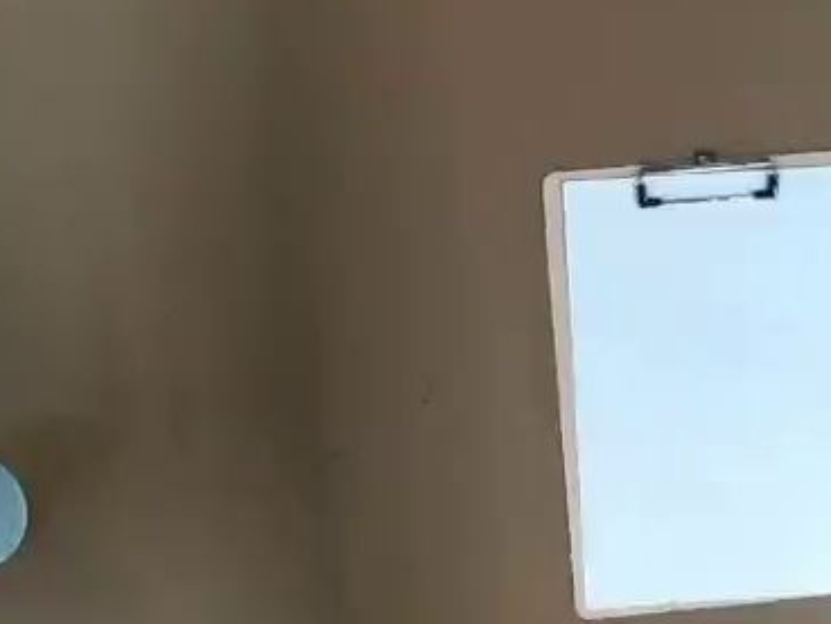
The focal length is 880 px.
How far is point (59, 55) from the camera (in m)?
0.579
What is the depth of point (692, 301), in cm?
59.7
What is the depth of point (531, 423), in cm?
60.2
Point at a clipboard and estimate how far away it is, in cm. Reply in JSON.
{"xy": [728, 390], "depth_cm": 60.2}
